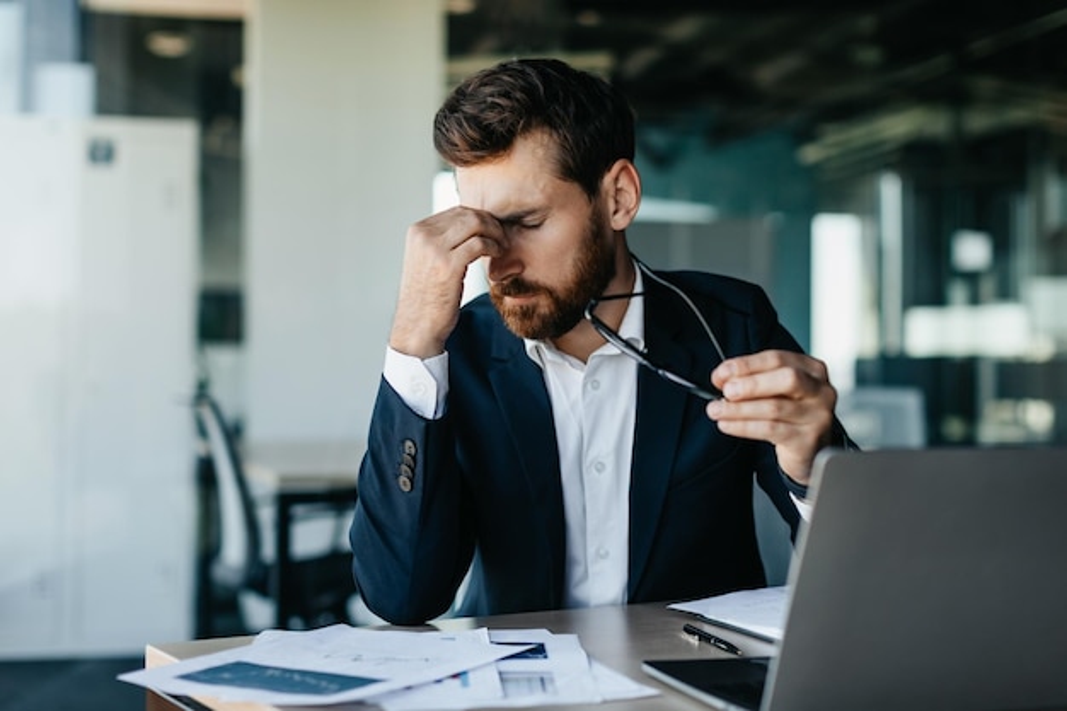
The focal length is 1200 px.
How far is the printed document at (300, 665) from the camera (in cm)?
112.8
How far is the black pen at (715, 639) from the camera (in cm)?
131.3
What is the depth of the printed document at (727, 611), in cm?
143.9
